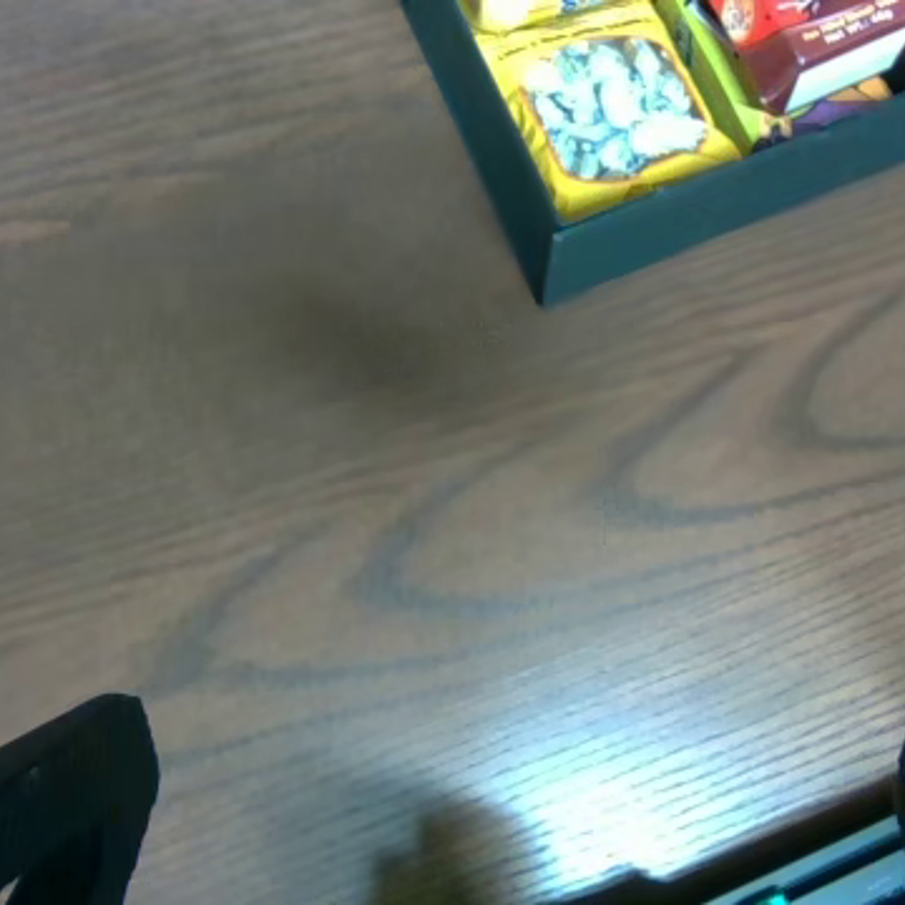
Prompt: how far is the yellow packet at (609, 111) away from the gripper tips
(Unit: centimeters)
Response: 33.6 centimeters

